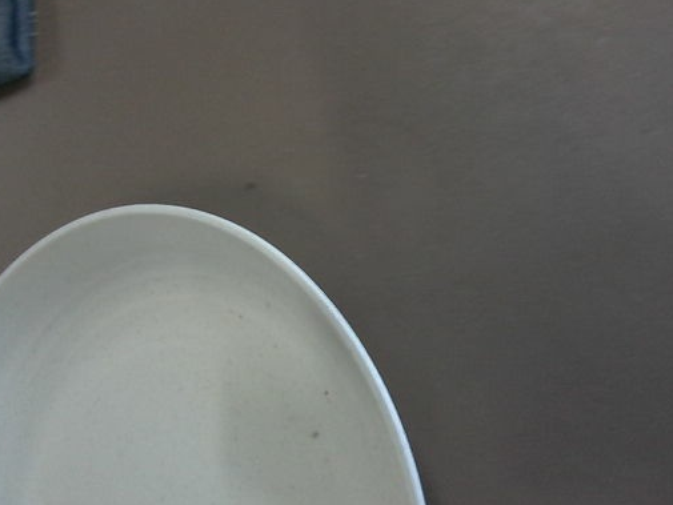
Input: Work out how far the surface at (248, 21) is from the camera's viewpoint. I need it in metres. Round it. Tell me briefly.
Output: The surface at (248, 21) sits 0.25 m from the camera.
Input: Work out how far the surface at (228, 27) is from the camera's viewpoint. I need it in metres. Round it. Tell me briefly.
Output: The surface at (228, 27) sits 0.26 m from the camera.
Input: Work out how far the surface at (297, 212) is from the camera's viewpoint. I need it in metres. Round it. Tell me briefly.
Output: The surface at (297, 212) sits 0.23 m from the camera.
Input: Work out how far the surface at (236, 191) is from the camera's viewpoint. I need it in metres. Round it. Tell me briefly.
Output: The surface at (236, 191) sits 0.24 m from the camera.
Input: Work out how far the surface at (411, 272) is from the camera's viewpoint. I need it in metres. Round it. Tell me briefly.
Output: The surface at (411, 272) sits 0.21 m from the camera.
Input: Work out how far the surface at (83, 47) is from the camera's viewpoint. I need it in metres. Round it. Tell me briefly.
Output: The surface at (83, 47) sits 0.28 m from the camera.
